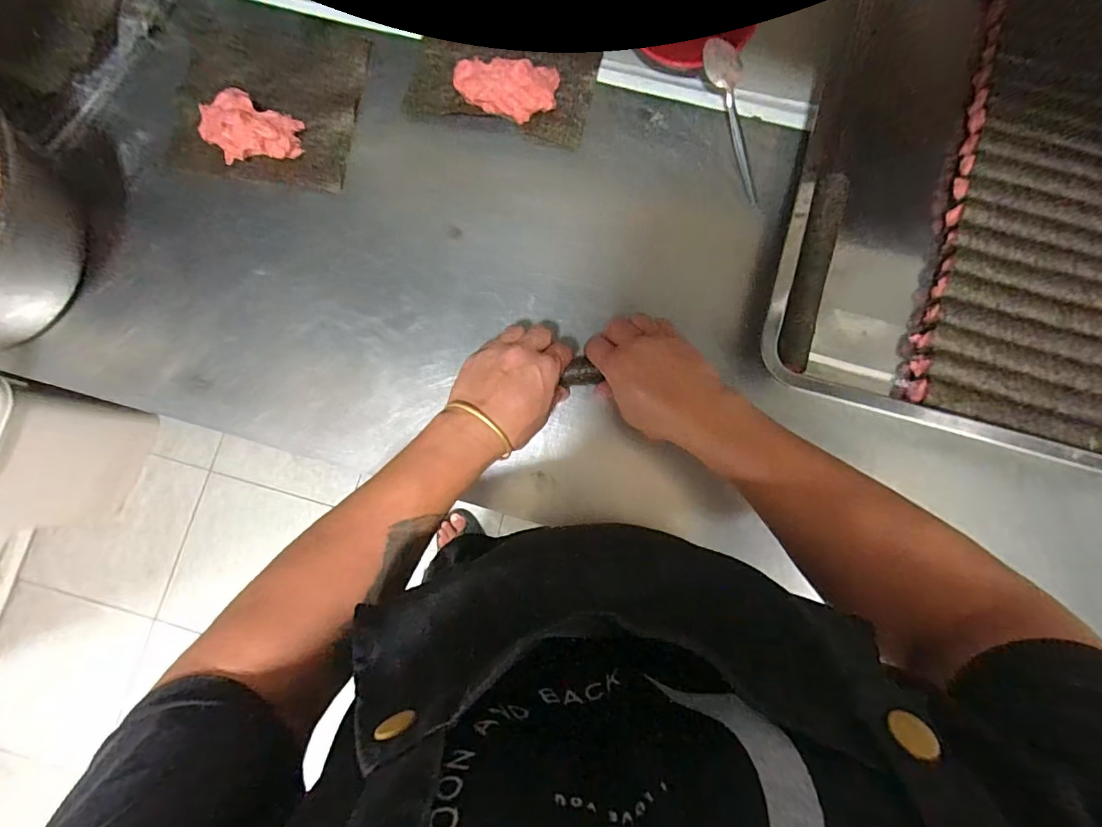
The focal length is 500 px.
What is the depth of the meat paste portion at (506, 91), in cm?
53.5
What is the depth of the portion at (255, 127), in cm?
53.9
